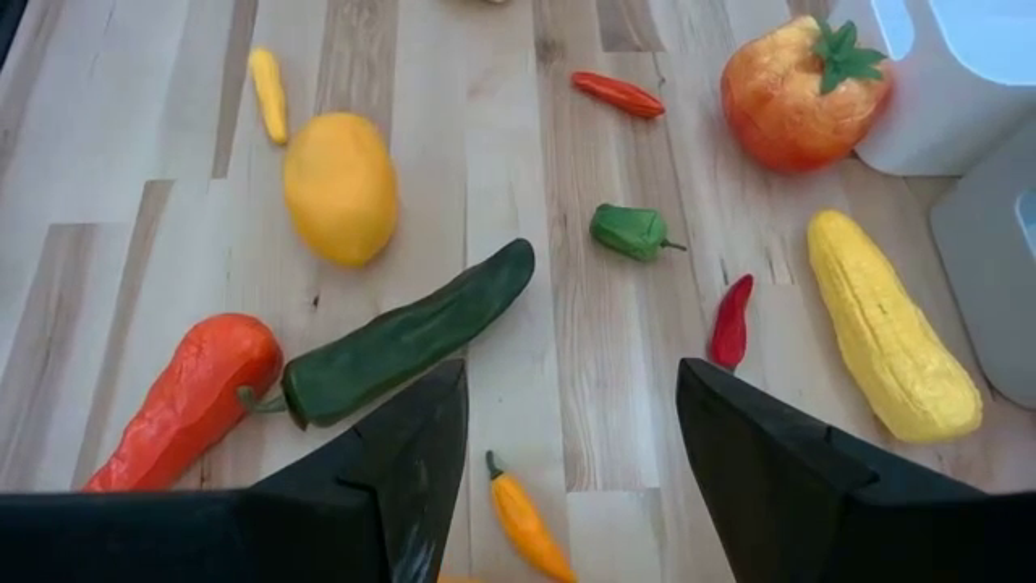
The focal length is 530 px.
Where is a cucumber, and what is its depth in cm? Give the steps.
Location: (413, 336)
Endpoints: (289, 404), (533, 273)
Size in pixels = sqrt((533 - 289)^2 + (404 - 273)^2) = 277 px
Real size ≈ 12.0 cm
Depth = focal length * real size / size in pixels = 530 * 12.0 / 277 = 23.0 cm
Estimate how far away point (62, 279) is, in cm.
26.5
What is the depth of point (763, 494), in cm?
7.4
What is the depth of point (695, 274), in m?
0.281
